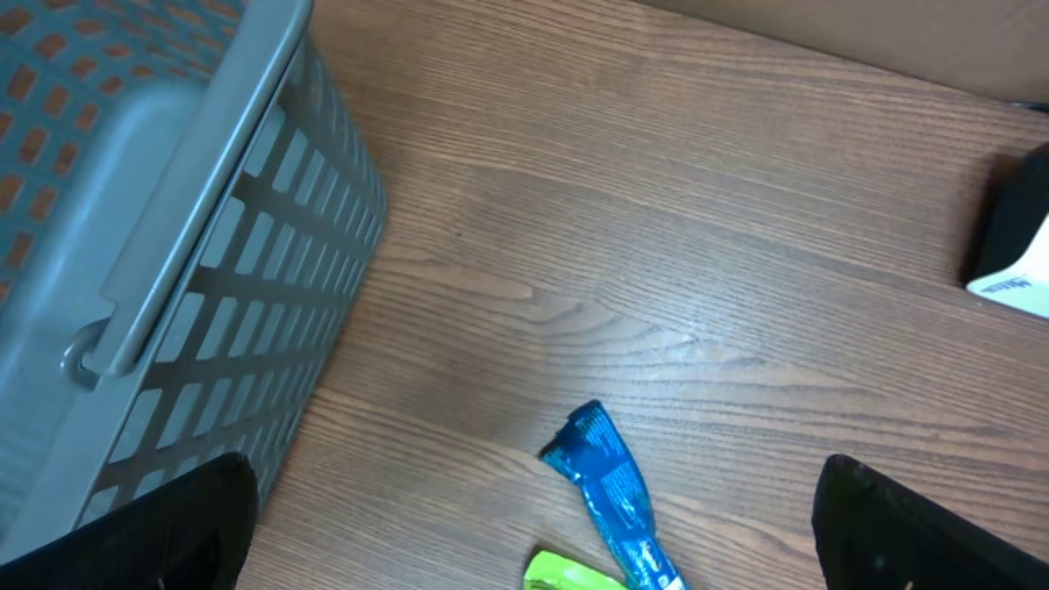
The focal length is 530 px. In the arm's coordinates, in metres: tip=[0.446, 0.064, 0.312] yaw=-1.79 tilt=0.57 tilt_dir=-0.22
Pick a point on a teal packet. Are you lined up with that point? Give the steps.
Teal packet: pixel (587, 453)
Where the gripper would land: (524, 388)
Error right in the image: about 0.046 m
Error up in the image: about -0.044 m
Image right, in the arm's axes = (cos(yaw), sin(yaw)) = (cos(-1.79), sin(-1.79)) = (-0.217, -0.976)
Image up, in the arm's axes = (-sin(yaw), cos(yaw)) = (0.976, -0.217)
Move = error right * image right + error up * image up = 0.046 * (-0.217, -0.976) + (-0.044) * (0.976, -0.217) = (-0.053, -0.035) m
Goal = tip + move = (0.446, 0.064) + (-0.053, -0.035) = (0.393, 0.029) m
Length of the move = sqrt((-0.053)^2 + (-0.035)^2) = 0.064 m
Lined up (within 0.02 m)? 0.064 >= 0.02, so no
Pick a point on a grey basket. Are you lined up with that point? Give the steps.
Grey basket: pixel (194, 199)
Where the gripper would land: (524, 388)
Error right in the image: about -0.095 m
Error up in the image: about 0.066 m
Image right, in the arm's axes = (cos(yaw), sin(yaw)) = (cos(-1.79), sin(-1.79)) = (-0.217, -0.976)
Image up, in the arm's axes = (-sin(yaw), cos(yaw)) = (0.976, -0.217)
Move = error right * image right + error up * image up = -0.095 * (-0.217, -0.976) + 0.066 * (0.976, -0.217) = (0.085, 0.078) m
Goal = tip + move = (0.446, 0.064) + (0.085, 0.078) = (0.531, 0.142) m
Length of the move = sqrt(0.085^2 + 0.078^2) = 0.115 m
Lined up (within 0.02 m)? 0.115 >= 0.02, so no
